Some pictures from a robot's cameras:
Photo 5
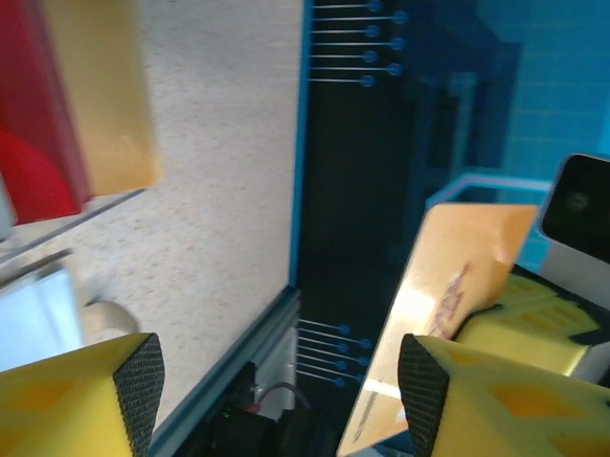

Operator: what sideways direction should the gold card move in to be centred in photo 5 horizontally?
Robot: Right.
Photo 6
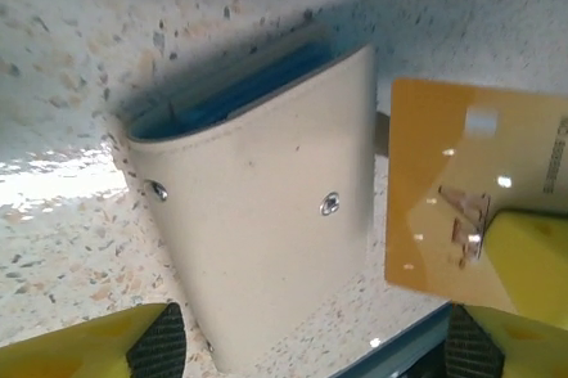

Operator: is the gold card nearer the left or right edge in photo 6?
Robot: Right.
